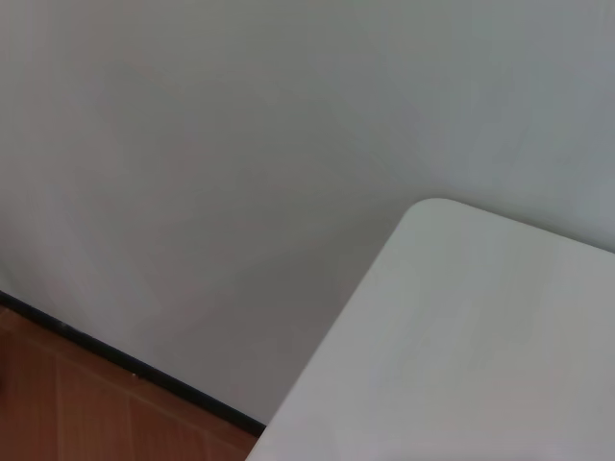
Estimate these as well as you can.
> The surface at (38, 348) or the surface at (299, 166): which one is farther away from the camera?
The surface at (38, 348) is deeper.
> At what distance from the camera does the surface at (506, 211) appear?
Maybe 45.6 cm.
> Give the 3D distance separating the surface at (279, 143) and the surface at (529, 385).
Roughly 28.4 cm.
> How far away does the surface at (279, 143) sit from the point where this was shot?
Looks like 51.6 cm.
